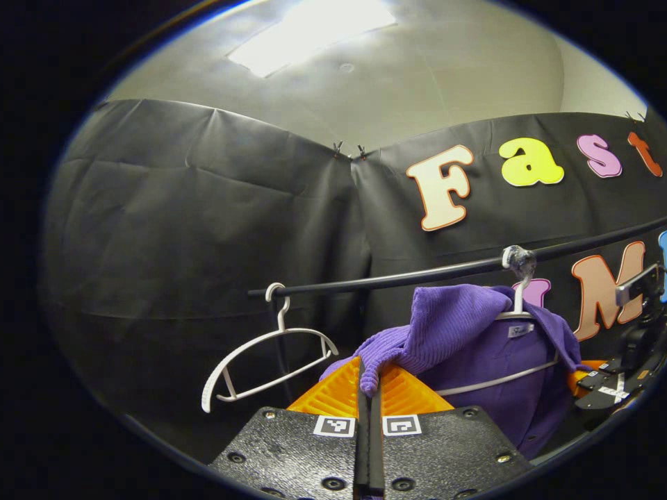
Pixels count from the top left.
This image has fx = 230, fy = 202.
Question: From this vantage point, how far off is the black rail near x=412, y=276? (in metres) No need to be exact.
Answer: About 0.25 m.

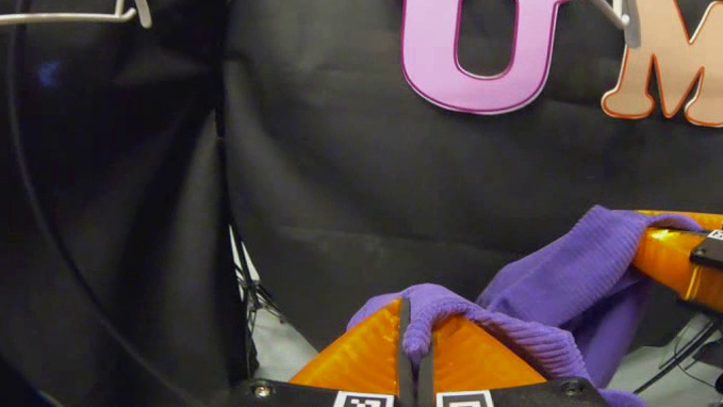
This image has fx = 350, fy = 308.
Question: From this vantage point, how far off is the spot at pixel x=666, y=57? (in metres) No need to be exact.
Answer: About 0.33 m.

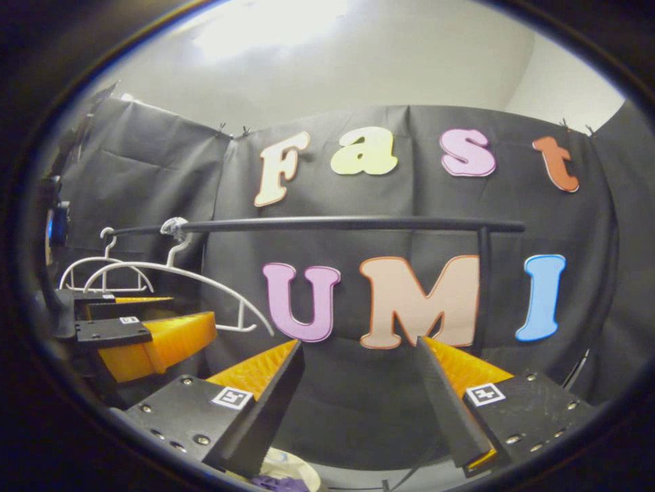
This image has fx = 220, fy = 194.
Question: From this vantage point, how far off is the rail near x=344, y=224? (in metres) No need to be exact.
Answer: About 0.25 m.

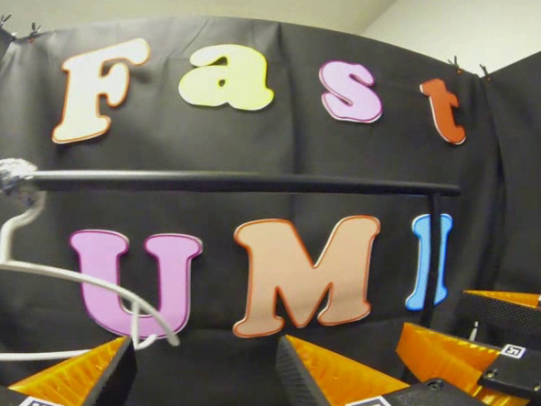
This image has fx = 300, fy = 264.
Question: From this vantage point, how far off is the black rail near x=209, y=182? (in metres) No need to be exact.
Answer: About 0.21 m.

